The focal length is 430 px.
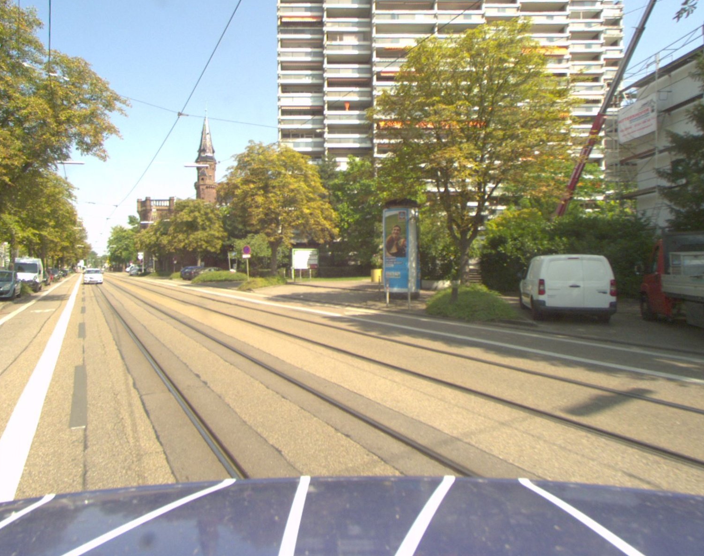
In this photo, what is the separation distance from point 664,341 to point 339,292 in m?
14.9

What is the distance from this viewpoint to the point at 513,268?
19.5 metres

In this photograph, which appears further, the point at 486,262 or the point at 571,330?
the point at 486,262

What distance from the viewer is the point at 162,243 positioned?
71.4 meters

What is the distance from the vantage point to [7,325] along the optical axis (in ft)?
38.9

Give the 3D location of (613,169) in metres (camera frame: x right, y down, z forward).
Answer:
(15.12, -6.42, 26.84)

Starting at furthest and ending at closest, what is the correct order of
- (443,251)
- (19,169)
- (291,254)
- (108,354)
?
(291,254) → (443,251) → (19,169) → (108,354)

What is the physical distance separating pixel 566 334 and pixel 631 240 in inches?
432

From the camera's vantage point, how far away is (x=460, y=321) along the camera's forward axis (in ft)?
40.4

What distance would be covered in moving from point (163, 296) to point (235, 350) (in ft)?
52.4

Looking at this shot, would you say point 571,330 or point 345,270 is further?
point 345,270

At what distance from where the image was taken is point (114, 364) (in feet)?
22.8

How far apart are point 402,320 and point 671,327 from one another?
245 inches

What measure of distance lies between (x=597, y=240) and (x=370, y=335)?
1168 centimetres

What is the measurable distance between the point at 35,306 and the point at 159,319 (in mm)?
9180

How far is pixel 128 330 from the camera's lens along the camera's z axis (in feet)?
34.5

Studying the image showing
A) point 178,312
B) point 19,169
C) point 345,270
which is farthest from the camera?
point 345,270

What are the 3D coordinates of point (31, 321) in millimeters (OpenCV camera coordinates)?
(-10212, 1402, 12483)

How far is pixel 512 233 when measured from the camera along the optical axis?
2039 centimetres

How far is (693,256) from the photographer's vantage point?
9.75 metres

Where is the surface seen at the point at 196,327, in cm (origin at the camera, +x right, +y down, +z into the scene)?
(-426, 132, 1117)

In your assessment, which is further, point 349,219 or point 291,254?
point 291,254

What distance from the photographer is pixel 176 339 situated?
936cm
